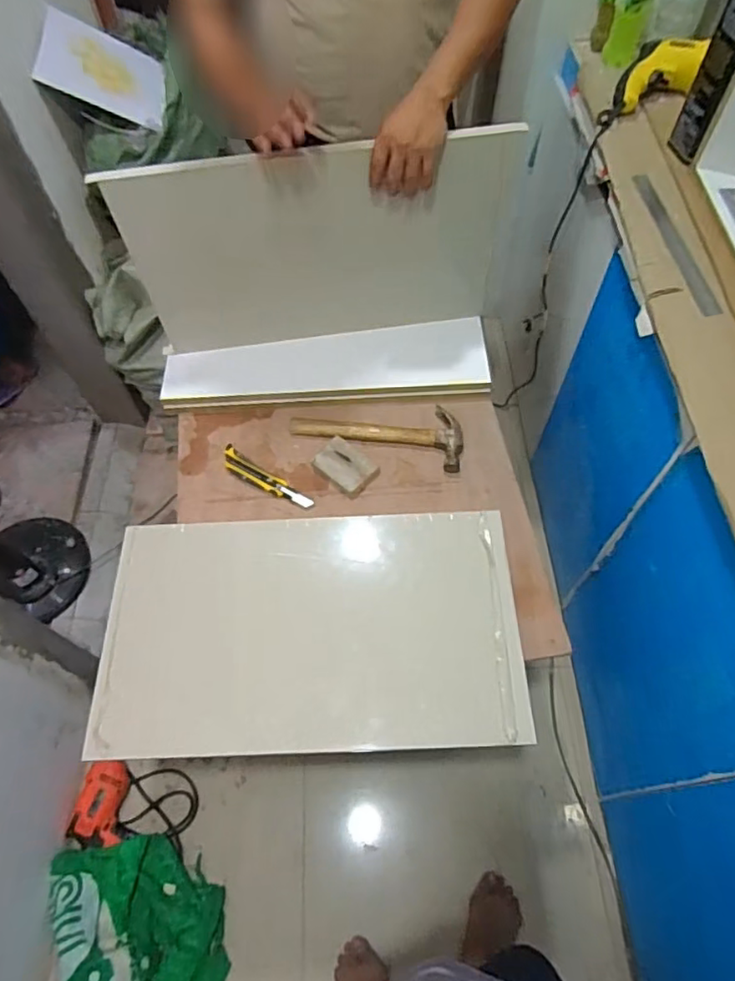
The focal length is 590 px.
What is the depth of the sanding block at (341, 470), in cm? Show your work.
Edges: (324, 446), (368, 484)
Physical size parallel to the image plane ≈ 10.7 cm
Size in the image = √((368 − 324)² + (484 − 446)²) = 58 px
Depth = focal length × physical size ÷ size in the image = 590 × 10.7 ÷ 58 = 108.8 cm
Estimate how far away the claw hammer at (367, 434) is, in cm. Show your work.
Edges: (293, 421), (460, 463)
Physical size parallel to the image plane ≈ 32.9 cm
Size in the image = √((460 − 293)² + (463 − 421)²) = 172 px
Depth = focal length × physical size ÷ size in the image = 590 × 32.9 ÷ 172 = 112.9 cm
